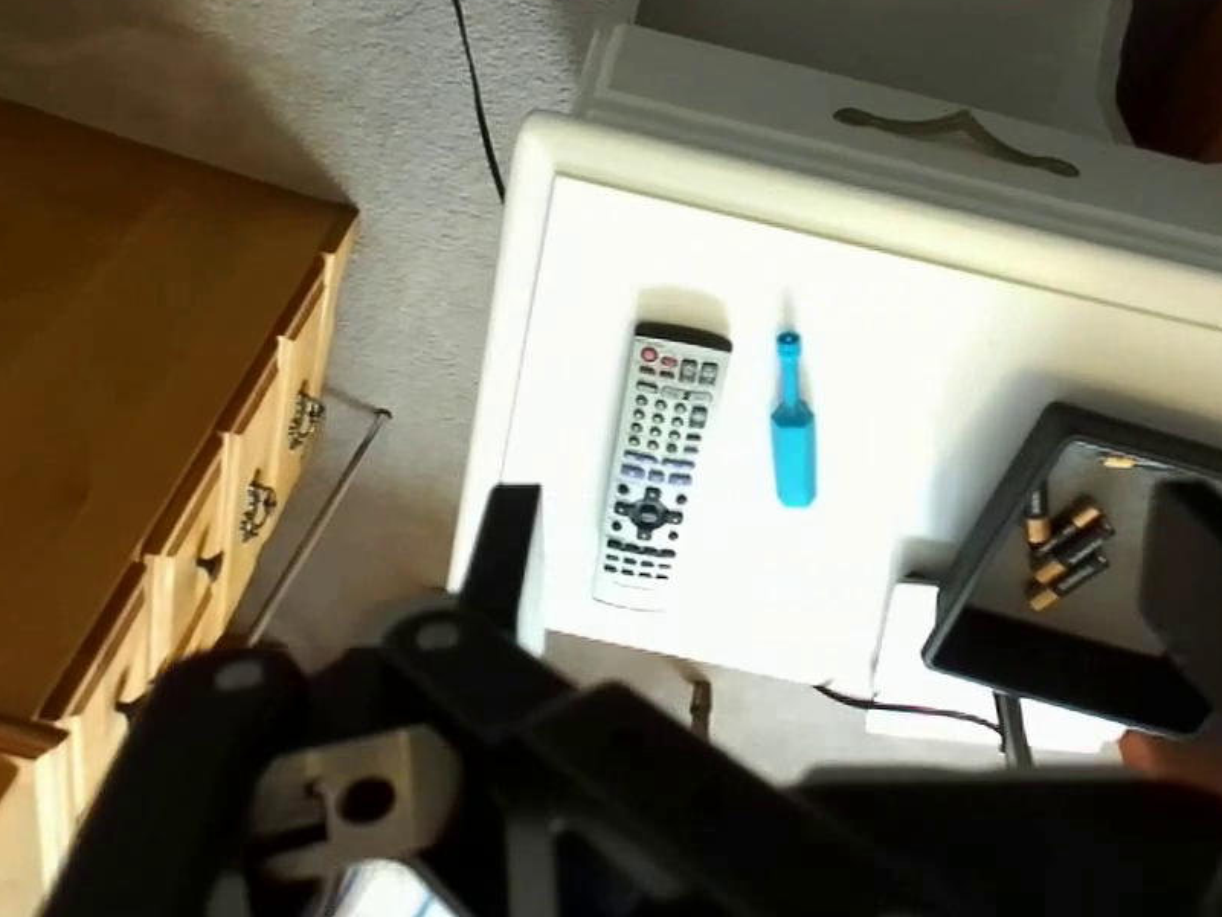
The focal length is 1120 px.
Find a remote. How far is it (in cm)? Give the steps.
Position in the image: (681, 357)
Edge pixels: (610, 458), (694, 475)
Span in pixels = √((694 - 610)² + (475 - 458)²) = 86 px
Physical span ≈ 4.6 cm
Depth = focal length × physical span / span in pixels = 1120 × 4.6 / 86 = 59.9 cm
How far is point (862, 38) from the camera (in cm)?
100.3
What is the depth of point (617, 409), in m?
0.606
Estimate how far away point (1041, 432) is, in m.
0.564
